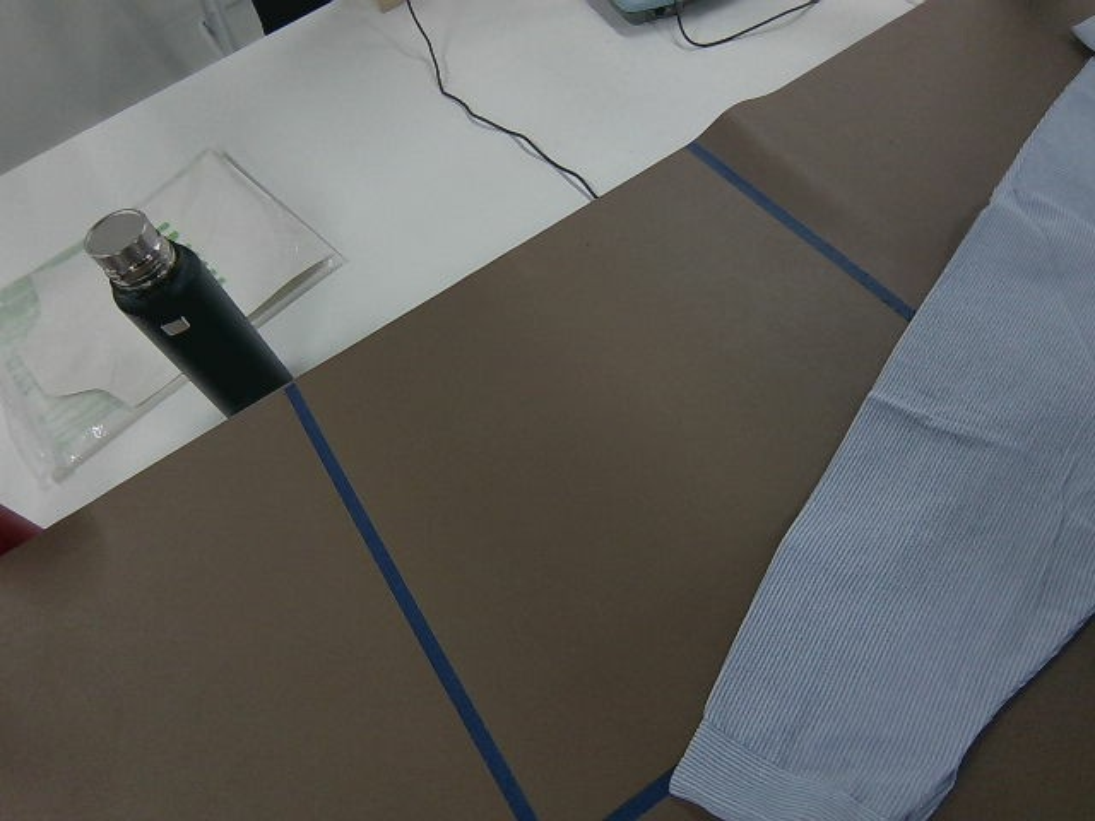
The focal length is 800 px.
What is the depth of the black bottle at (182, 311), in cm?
61.2
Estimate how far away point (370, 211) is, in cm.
88.1
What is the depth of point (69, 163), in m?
1.026
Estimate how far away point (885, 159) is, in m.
0.648
